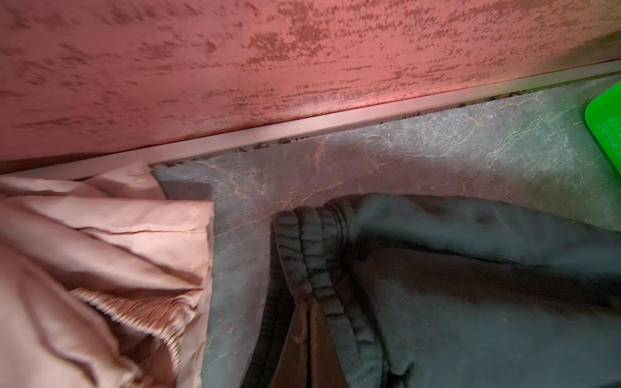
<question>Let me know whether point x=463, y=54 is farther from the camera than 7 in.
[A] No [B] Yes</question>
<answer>B</answer>
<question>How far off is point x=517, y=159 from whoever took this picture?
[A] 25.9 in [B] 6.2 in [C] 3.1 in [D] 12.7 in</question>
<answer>D</answer>
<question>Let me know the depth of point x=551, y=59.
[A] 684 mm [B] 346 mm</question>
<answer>B</answer>
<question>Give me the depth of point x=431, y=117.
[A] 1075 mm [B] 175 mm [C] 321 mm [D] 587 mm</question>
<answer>C</answer>
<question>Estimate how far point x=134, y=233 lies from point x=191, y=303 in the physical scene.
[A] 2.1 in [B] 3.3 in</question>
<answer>B</answer>
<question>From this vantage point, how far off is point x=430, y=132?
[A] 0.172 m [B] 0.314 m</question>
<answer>B</answer>
